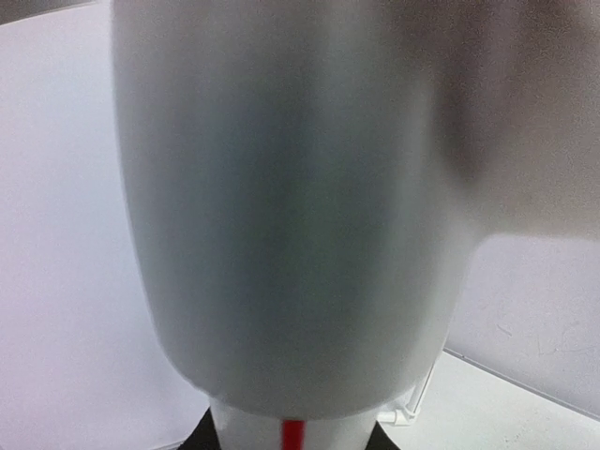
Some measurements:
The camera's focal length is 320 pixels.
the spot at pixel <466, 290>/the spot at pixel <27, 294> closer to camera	the spot at pixel <27, 294>
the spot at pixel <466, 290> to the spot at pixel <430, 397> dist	28.2 cm
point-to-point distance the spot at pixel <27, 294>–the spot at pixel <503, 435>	91.7 cm
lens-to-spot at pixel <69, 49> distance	40.8 cm
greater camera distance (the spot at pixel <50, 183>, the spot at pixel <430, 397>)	the spot at pixel <430, 397>
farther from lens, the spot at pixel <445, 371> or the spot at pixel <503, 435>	the spot at pixel <445, 371>
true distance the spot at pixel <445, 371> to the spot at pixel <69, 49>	101.5 cm
